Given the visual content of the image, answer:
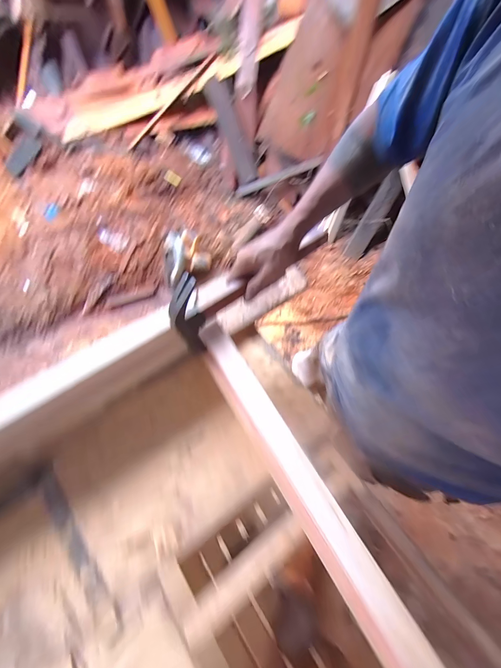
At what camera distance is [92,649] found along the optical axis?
1.159 ft

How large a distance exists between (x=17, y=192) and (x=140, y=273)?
37.11 inches

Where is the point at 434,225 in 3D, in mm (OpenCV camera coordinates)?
(137, -80, 198)

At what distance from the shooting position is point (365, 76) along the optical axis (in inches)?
53.00

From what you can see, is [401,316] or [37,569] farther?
[37,569]

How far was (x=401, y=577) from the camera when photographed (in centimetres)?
98.2

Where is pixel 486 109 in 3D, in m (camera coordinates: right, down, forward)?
(0.148, -0.141, 0.167)

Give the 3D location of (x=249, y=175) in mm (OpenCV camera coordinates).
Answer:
(-5, -1037, 1749)

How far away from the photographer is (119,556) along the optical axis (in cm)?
38.8

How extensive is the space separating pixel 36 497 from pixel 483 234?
0.628m

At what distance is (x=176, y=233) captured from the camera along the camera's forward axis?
1.493 metres

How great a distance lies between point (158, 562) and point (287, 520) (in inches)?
8.02

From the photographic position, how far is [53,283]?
1428 mm

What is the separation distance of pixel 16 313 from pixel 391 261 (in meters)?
1.794

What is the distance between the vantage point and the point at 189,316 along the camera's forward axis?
0.379 meters

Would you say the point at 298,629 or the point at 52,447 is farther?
the point at 298,629

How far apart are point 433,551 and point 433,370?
1298 millimetres

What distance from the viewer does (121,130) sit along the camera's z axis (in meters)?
1.693

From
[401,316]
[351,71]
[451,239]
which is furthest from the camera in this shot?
[351,71]

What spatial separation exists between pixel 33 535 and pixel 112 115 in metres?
2.198

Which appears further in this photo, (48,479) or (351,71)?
(351,71)

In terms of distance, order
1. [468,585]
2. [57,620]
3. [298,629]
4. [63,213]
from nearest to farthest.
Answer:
[57,620]
[298,629]
[468,585]
[63,213]

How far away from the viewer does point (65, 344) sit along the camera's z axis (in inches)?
55.11
